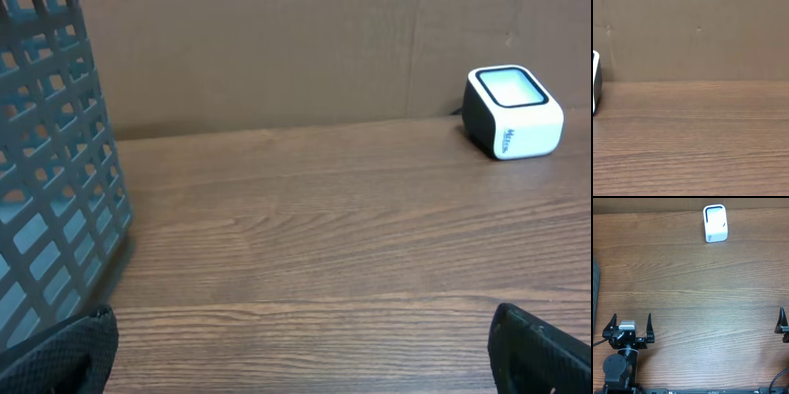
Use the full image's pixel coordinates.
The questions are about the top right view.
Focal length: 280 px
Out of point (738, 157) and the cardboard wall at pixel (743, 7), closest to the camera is point (738, 157).
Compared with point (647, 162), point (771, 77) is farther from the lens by 0.242 m.
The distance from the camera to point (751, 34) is 0.590 m.
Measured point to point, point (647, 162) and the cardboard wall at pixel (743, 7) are 0.364 m apart.
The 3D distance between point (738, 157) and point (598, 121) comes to 0.250 m.
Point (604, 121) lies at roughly 0.490 m from the camera.
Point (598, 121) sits 0.490 m from the camera.
